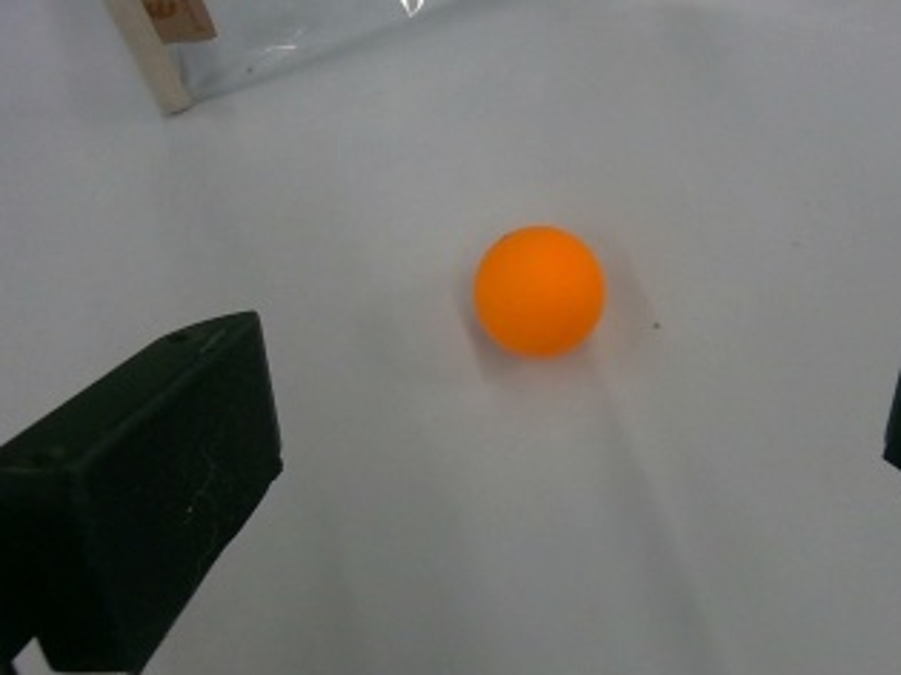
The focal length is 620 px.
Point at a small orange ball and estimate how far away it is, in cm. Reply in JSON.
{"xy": [539, 290], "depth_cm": 17.7}
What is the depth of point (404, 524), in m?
0.192
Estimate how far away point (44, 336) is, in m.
0.208
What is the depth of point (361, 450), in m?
0.198
